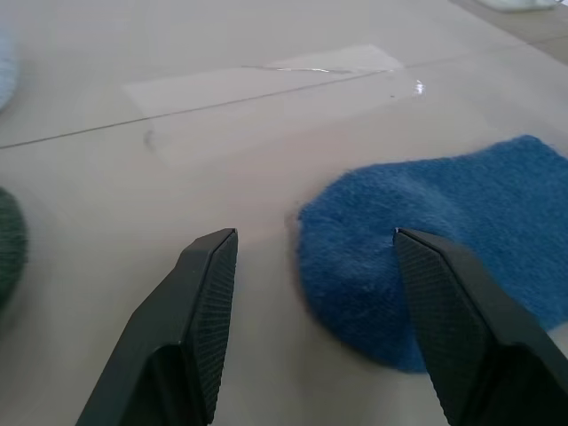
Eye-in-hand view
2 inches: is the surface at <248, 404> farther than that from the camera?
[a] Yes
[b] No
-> a
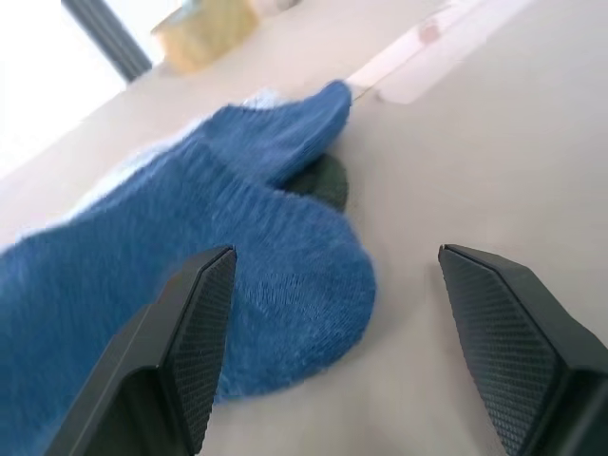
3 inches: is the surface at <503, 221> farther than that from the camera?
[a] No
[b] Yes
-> b
